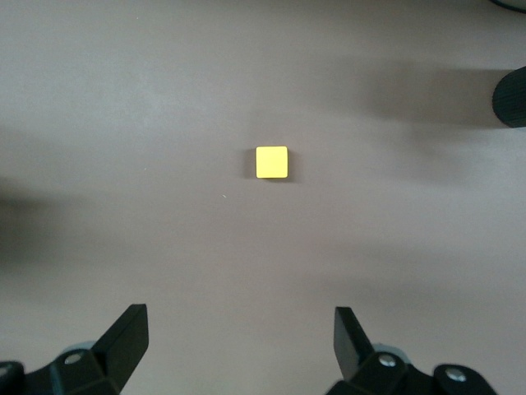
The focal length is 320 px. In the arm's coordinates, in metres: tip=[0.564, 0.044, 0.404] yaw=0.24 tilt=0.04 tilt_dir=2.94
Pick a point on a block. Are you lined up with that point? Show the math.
Block: pixel (273, 163)
Where the gripper would land: (266, 209)
Offset right in the image ≈ 0.014 m
Offset up in the image ≈ 0.082 m
Image right, in the arm's axes = (cos(yaw), sin(yaw)) = (cos(0.24), sin(0.24)) = (0.971, 0.238)
Image up, in the arm's axes = (-sin(yaw), cos(yaw)) = (-0.238, 0.971)
Move = offset right × image right + offset up × image up = 0.014 × (0.971, 0.238) + 0.082 × (-0.238, 0.971) = (-0.006, 0.083) m
New position = tip + move = (0.564, 0.044) + (-0.006, 0.083) = (0.558, 0.127) m
Length of the move = √((-0.006)² + 0.083²) = 0.083 m
Lined up (within 0.02 m)? 0.083 ≥ 0.02, so no
